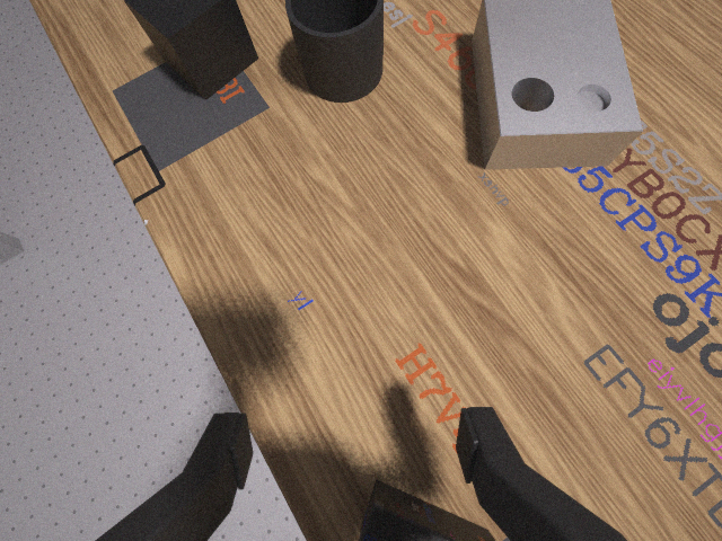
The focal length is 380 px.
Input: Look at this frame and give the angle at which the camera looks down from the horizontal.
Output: 73°
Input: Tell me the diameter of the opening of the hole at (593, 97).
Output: 0.7 inches
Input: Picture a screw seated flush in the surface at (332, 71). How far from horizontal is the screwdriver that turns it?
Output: 1°
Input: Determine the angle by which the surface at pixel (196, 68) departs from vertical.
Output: 0°
